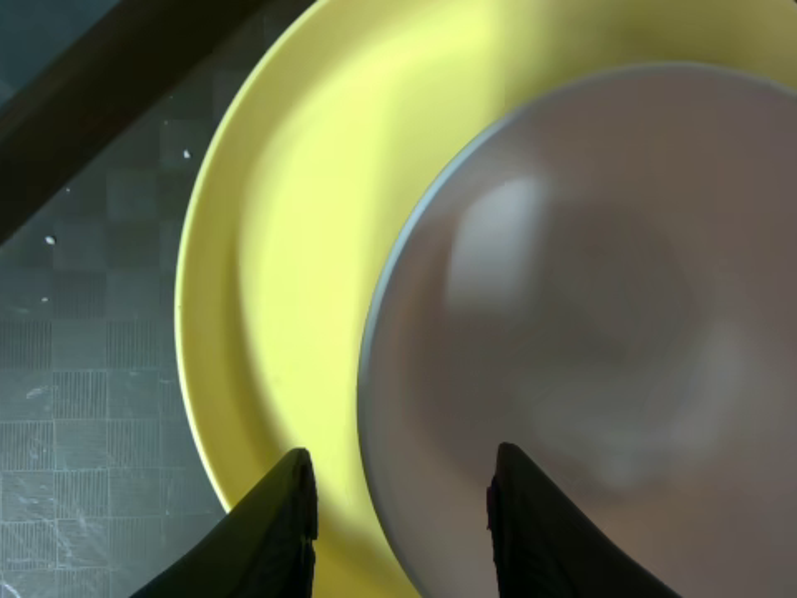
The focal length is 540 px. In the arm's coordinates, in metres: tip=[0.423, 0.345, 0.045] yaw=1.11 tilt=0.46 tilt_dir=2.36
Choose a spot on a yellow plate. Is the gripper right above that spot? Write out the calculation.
Yellow plate: at (386, 80)
Where the gripper would land: (378, 460)
Offset right in the picture ≈ 0.002 m
Offset up in the picture ≈ 0.088 m
Picture right, in the arm's axes = (cos(yaw), sin(yaw)) = (cos(1.11), sin(1.11)) = (0.445, 0.896)
Picture up, in the arm's axes = (-sin(yaw), cos(yaw)) = (-0.896, 0.445)
Move = offset right * picture right + offset up * picture up = 0.002 * (0.445, 0.896) + 0.088 * (-0.896, 0.445) = (-0.078, 0.041) m
Target = tip + move = (0.423, 0.345) + (-0.078, 0.041) = (0.345, 0.386) m
Length of the move = sqrt((-0.078)^2 + 0.041^2) = 0.088 m
Lined up (within 0.02 m)? 0.088 >= 0.02, so no
